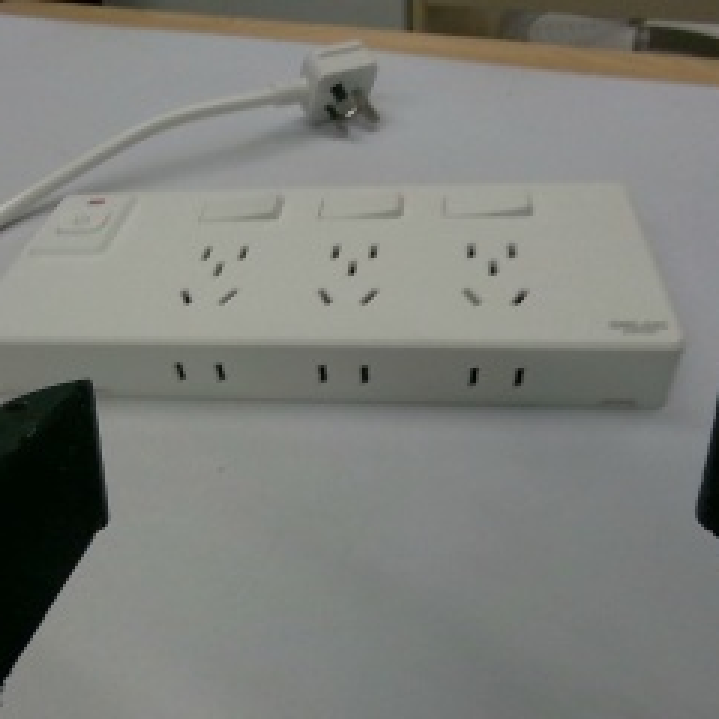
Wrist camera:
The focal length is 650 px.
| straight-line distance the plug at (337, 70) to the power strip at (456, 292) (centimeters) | 17.1 |
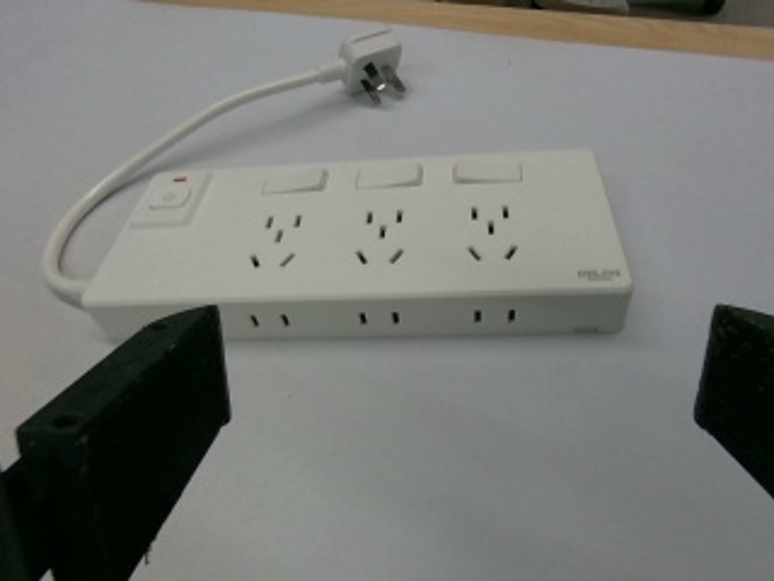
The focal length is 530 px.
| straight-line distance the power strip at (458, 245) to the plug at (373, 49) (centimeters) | 17.0 |
